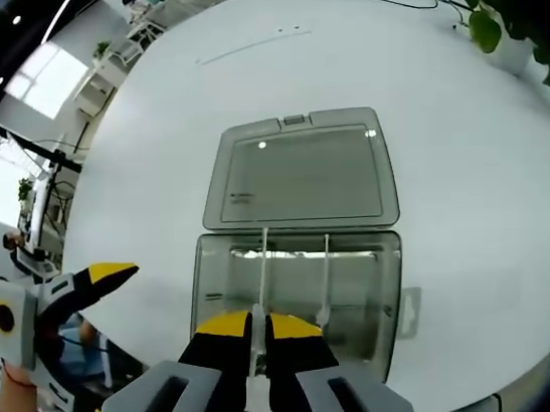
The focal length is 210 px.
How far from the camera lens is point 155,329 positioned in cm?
21.4

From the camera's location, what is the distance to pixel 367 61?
233 millimetres

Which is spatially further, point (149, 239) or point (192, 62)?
point (192, 62)

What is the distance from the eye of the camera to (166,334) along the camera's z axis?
20.6cm

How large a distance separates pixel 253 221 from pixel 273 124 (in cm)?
10.3

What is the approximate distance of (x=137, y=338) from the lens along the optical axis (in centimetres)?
21.9

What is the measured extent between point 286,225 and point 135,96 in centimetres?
61.2

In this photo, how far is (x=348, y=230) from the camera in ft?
0.470

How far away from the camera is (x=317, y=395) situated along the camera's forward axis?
0.042 meters

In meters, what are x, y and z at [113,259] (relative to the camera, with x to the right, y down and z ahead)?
(-0.280, 0.090, 0.282)

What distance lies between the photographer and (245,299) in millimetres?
190

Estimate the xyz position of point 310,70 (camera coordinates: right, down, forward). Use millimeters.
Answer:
(53, -194, 258)

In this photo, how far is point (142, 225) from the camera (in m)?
0.275

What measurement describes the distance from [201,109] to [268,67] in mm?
128

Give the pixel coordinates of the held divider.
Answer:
(263,275)

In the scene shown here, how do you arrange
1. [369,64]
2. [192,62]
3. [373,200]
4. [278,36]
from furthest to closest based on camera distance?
[192,62] → [278,36] → [369,64] → [373,200]

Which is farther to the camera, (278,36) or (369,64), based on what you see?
(278,36)

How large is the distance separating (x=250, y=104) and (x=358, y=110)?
15.4 centimetres
